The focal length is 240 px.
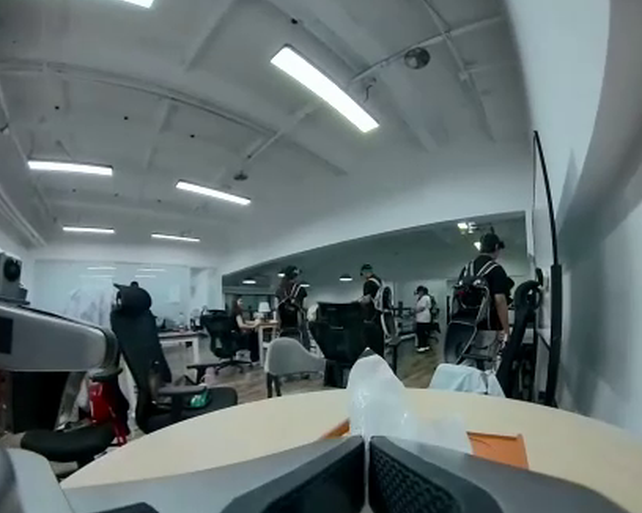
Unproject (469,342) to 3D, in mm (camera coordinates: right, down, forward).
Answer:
(1109, 613, 1465)

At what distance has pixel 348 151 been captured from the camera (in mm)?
3777

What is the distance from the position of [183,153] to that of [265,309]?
3234 mm

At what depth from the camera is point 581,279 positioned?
0.976 meters

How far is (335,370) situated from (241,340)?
107.64 inches

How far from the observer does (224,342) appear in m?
3.589

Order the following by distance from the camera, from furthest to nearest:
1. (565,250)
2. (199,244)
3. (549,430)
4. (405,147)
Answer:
(199,244)
(405,147)
(565,250)
(549,430)

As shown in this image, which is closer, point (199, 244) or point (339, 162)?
point (339, 162)

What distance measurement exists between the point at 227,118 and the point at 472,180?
3.263 metres

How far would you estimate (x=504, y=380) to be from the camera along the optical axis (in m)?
0.898

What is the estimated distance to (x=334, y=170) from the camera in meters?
4.299

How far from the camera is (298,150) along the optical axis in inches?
153.02

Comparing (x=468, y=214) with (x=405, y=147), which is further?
(x=405, y=147)

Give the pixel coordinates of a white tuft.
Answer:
(378, 389)

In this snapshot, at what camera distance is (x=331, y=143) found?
3.648 m

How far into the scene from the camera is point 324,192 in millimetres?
4634

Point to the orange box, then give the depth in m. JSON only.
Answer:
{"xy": [518, 450], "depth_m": 0.155}

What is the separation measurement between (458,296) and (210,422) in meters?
1.864

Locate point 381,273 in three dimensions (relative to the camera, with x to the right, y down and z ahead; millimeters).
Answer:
(1309, 337, 5080)
